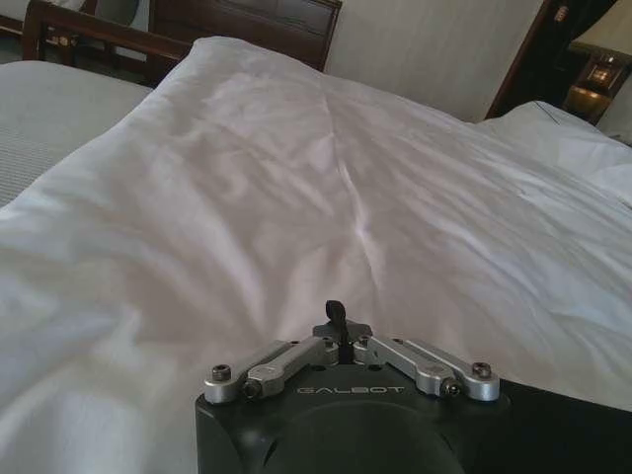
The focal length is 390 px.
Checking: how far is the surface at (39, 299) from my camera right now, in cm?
21.1 cm

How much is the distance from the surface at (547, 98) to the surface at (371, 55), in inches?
57.6 in

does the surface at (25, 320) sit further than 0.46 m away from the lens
nope

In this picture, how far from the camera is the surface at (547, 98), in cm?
312.9 cm

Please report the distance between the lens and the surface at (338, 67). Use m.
3.136 m

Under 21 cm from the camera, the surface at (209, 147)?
nope

